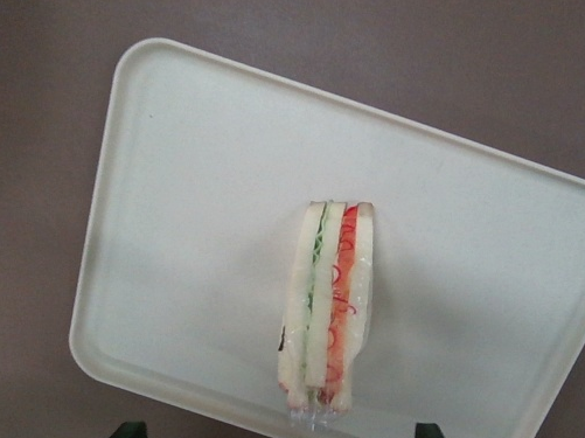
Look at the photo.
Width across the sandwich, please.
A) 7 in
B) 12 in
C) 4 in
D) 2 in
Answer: D)
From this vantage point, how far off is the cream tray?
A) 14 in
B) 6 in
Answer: A)
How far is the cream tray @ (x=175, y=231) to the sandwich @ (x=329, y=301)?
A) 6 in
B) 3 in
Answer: A)
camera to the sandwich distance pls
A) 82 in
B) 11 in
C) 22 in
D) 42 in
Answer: B)
